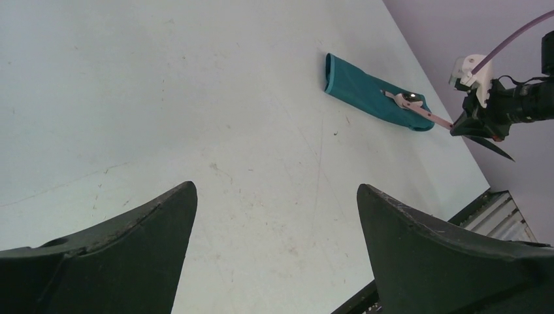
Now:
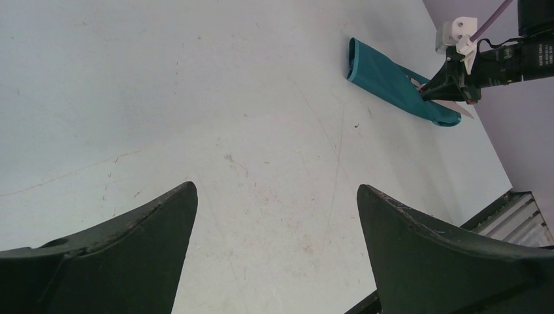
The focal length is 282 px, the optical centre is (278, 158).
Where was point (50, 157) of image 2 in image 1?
[43, 170]
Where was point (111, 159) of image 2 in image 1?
[101, 170]
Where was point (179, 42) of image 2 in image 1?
[165, 62]
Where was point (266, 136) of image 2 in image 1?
[249, 145]
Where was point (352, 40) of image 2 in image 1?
[328, 55]
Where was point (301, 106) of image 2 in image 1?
[282, 117]
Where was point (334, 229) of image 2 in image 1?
[318, 231]
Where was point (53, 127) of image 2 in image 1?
[46, 142]
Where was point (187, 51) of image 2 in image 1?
[173, 70]
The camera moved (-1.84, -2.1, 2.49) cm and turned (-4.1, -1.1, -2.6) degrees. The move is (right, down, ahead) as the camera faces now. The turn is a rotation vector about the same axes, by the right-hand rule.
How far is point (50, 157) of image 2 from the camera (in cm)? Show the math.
Same point in image 1: (43, 170)
Lens distortion: small
Without the rotation = (43, 170) rotated by (4.1, 1.1, 2.6) degrees = (52, 139)
Shift in y = 139 - 157 = -18 px
Pixels from centre = 139 - 158 = -19 px
Depth = (focal length * move down - pixels from centre * move ahead) / shift = (282 * (-2.1) - (-19) * 2.49) / (-18) = (-592.2 - (-47.31)) / (-18) = -544.89 / (-18) = 30.3 cm
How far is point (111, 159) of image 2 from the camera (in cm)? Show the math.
Same point in image 1: (101, 170)
Lens distortion: small
Without the rotation = (101, 170) rotated by (4.1, 1.1, 2.6) degrees = (108, 142)
Shift in y = 142 - 159 = -17 px
Pixels from centre = 142 - 158 = -16 px
Depth = (focal length * move down - pixels from centre * move ahead) / shift = (282 * (-2.1) - (-16) * 2.49) / (-17) = (-592.2 - (-39.84)) / (-17) = -552.36 / (-17) = 32.5 cm
